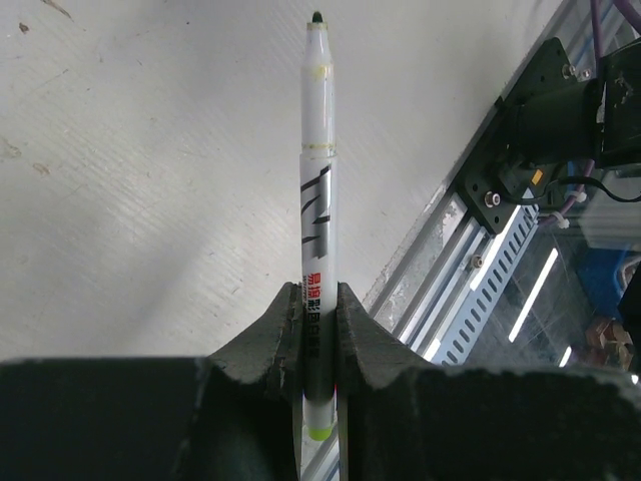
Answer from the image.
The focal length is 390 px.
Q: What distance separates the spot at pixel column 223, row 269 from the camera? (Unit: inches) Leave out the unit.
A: 8.7
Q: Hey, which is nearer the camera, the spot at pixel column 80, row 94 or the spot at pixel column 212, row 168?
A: spot at pixel column 80, row 94
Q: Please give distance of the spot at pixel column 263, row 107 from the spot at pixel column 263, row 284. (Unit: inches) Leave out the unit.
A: 4.1
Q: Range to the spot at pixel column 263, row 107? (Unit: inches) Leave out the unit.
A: 9.0
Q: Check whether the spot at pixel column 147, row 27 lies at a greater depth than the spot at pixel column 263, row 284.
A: nope
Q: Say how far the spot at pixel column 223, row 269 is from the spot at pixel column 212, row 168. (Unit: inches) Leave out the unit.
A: 2.2
